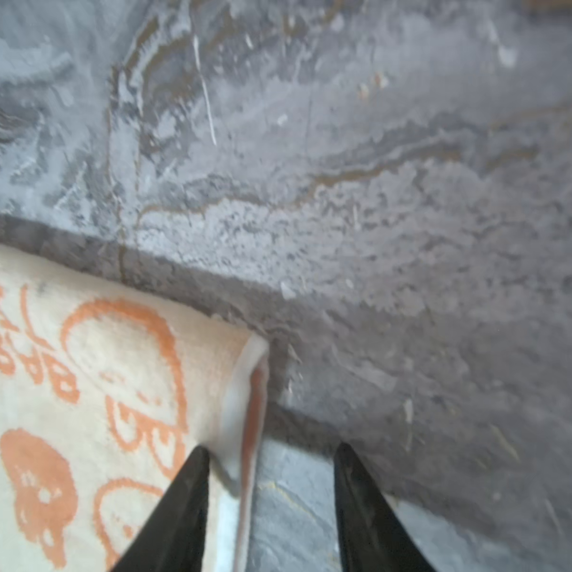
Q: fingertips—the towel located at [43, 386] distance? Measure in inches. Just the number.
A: 4
